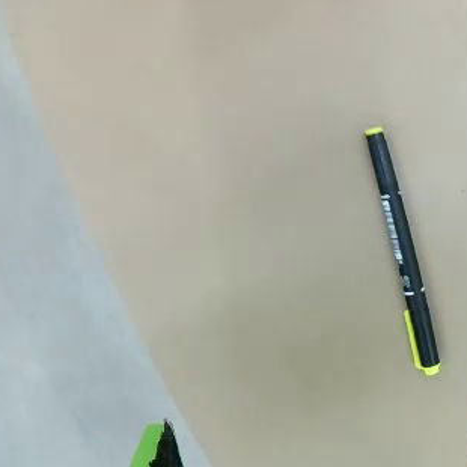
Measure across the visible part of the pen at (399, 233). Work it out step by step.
Physical span ≈ 13.3 cm
Opposite edges: (377, 127), (430, 374)
Span in pixels = √((430 − 377)² + (374 − 127)²) = 253 px
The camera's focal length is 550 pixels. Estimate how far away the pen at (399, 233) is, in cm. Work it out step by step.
Depth = focal length × physical span ÷ span in pixels = 550 × 13.3 ÷ 253 = 28.9 cm
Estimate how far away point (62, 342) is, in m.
1.34
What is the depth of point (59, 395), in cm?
138.5
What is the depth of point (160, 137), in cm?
29.2
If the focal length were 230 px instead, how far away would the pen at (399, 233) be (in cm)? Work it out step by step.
Depth = focal length × physical span ÷ span in pixels = 230 × 13.3 ÷ 253 = 12.1 cm
